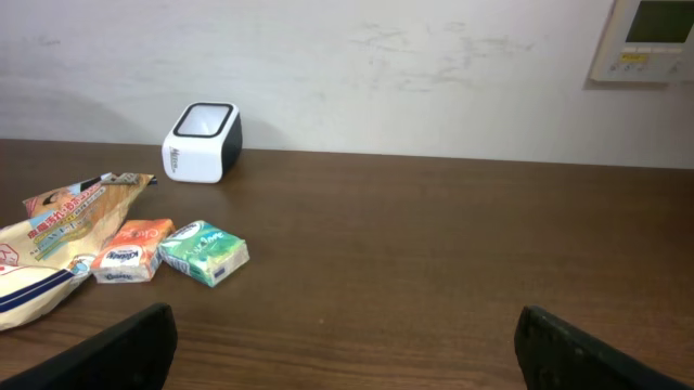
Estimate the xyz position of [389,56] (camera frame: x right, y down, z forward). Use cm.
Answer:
(7.3, -21.7, 55.8)

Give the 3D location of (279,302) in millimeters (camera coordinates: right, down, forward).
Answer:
(-60, 101, 325)

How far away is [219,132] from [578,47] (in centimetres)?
55.9

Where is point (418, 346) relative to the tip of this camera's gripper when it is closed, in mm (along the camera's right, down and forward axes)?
(61, 90, 191)

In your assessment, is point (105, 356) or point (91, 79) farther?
point (91, 79)

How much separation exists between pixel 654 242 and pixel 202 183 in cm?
60.1

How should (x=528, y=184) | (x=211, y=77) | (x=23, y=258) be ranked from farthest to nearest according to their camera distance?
(x=211, y=77), (x=528, y=184), (x=23, y=258)

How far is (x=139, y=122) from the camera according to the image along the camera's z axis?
645 millimetres

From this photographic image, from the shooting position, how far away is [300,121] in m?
0.621

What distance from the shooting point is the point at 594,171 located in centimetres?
59.1

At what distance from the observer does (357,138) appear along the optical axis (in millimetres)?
628

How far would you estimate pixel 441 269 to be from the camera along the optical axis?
0.367 m

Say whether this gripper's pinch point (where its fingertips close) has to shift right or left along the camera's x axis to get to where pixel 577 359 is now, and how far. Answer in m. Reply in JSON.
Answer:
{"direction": "right", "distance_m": 0.048}

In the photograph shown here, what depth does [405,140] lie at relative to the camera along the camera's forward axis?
0.624 m

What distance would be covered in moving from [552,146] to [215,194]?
565mm

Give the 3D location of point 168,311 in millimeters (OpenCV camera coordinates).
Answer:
(-46, 31, 92)

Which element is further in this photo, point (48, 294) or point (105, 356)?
point (48, 294)

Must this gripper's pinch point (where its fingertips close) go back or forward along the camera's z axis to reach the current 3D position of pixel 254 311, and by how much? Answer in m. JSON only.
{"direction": "forward", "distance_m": 0.221}

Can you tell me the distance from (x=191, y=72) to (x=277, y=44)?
15.7 centimetres

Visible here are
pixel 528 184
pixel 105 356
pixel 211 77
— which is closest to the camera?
pixel 105 356

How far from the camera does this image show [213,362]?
27.0cm

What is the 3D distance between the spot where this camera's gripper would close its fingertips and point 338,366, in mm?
200

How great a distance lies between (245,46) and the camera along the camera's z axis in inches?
22.29

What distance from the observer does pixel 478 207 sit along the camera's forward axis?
48.1 centimetres

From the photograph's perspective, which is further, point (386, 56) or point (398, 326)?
point (386, 56)

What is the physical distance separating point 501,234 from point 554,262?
0.211 feet

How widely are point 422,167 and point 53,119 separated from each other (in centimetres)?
68.6
